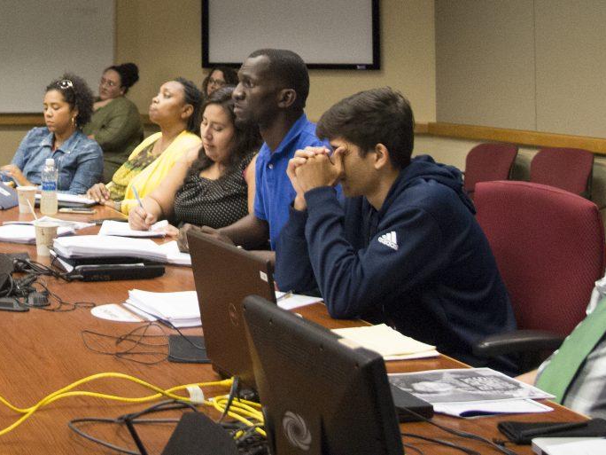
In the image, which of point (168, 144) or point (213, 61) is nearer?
point (168, 144)

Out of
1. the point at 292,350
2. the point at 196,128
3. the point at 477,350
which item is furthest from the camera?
the point at 196,128

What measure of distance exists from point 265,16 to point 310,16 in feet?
1.14

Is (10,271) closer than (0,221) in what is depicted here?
Yes

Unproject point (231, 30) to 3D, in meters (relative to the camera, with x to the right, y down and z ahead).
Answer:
(-0.54, -1.49, 7.45)

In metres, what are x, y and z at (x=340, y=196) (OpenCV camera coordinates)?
(0.10, -0.08, 2.67)

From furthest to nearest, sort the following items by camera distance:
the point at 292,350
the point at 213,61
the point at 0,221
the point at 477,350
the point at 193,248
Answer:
1. the point at 213,61
2. the point at 0,221
3. the point at 477,350
4. the point at 193,248
5. the point at 292,350

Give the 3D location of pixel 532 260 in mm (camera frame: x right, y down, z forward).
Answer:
(556, 80, 2389)

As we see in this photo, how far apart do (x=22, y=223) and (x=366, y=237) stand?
1.54 metres

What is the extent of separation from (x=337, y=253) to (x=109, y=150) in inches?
193

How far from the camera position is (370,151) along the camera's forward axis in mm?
2357

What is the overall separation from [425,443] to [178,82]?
3.20 m

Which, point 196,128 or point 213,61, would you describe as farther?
point 213,61

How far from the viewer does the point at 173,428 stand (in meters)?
1.48

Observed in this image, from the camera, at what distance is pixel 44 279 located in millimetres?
2578

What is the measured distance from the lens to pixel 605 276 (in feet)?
6.69

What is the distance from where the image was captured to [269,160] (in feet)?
10.8

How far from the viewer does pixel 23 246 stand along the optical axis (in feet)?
10.3

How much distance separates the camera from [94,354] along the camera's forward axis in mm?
1878

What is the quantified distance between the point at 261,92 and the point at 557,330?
4.51 ft

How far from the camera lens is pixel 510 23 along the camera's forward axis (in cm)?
678

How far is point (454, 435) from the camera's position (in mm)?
1433

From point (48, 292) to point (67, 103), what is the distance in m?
2.65
